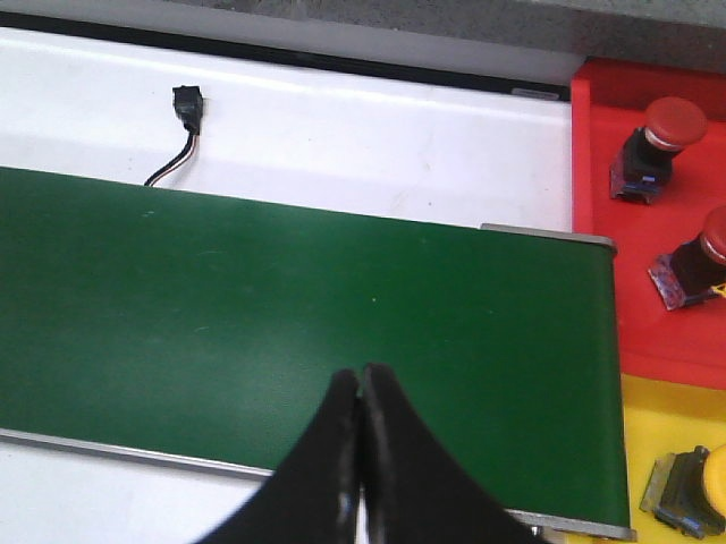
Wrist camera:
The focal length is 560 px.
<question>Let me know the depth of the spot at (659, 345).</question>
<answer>Somewhere near 36.5 centimeters.</answer>
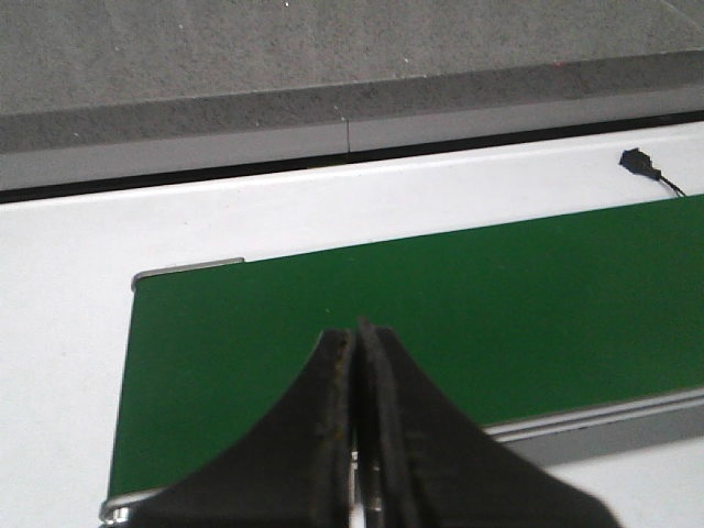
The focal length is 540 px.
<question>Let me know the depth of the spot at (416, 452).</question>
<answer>Somewhere near 7.0 centimeters.</answer>
